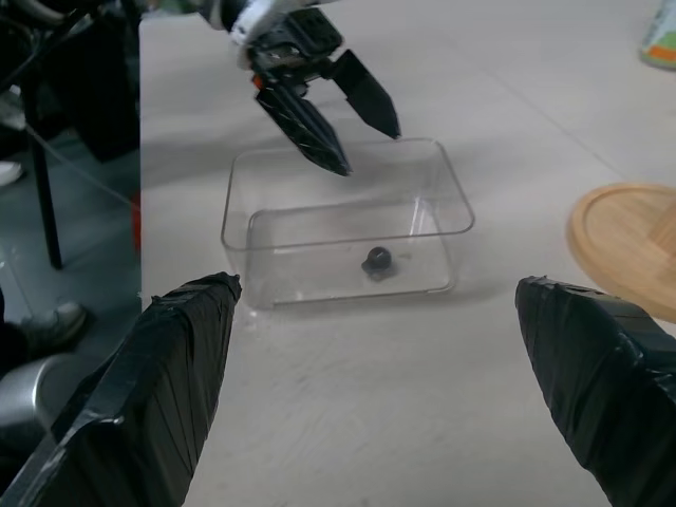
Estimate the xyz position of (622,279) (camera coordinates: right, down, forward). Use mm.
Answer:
(187, 17, 266)

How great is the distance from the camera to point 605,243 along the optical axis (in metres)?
0.288

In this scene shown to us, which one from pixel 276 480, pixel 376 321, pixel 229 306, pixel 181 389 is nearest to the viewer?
pixel 181 389

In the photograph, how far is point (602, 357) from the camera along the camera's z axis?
0.221ft

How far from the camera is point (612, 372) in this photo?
6.5 centimetres

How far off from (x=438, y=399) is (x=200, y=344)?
18.1cm

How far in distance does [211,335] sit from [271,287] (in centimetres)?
20.0

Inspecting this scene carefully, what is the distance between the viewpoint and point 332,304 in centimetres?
27.1

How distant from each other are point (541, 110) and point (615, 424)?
43.7cm

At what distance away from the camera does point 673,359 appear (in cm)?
6.0

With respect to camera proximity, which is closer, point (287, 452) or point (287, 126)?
point (287, 452)

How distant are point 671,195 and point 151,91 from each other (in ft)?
1.701

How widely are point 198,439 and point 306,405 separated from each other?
0.159 m

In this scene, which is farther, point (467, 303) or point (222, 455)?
point (467, 303)

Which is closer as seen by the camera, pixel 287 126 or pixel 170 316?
pixel 170 316

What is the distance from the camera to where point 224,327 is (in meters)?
0.092

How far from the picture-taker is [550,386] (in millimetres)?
84

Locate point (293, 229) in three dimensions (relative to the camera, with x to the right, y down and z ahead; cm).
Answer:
(-3.0, -1.8, 31.8)

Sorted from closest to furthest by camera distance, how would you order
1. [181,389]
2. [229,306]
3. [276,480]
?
[181,389], [229,306], [276,480]

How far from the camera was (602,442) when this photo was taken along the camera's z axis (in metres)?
0.068

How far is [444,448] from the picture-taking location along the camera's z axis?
0.207 m

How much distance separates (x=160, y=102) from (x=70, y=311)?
855 mm

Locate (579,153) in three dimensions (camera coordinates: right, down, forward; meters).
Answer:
(0.224, -0.090, 0.374)
